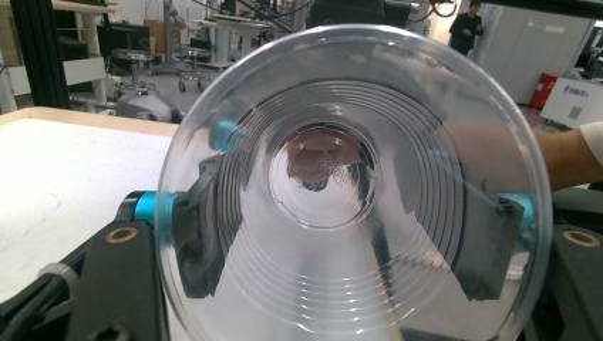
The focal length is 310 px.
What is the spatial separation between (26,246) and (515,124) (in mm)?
336

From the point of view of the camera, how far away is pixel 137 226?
72 millimetres

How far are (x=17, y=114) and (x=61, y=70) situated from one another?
2.620 ft

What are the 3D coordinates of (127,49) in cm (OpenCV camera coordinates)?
(-162.1, -113.2, 284.7)

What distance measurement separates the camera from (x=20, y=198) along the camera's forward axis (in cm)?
30.5

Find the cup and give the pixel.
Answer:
(354, 191)

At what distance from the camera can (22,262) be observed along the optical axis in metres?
0.235

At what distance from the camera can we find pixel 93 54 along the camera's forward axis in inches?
88.20

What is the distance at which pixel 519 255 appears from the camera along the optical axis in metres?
0.072

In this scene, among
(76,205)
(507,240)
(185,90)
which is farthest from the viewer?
(185,90)

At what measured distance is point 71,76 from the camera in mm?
2067

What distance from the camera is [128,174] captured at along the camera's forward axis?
0.377 m

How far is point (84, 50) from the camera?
219.8cm

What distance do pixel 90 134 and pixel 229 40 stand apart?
3.998m

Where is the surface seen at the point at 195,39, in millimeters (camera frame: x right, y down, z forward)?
(-1344, -1668, 3892)

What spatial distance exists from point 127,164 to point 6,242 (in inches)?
6.50

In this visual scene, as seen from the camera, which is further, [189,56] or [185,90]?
[189,56]

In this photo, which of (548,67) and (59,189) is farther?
(548,67)
